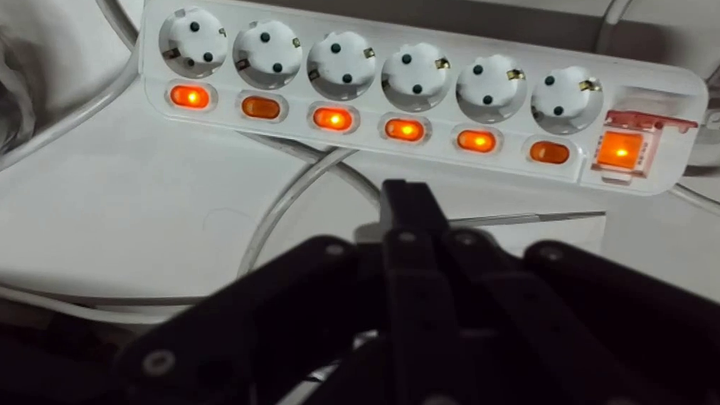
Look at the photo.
At full length, the power strip measures close to 31.4 cm.
The power strip is roughly 7.2 cm across.
From the viewpoint of this photo, the power strip is 30.6 cm away.
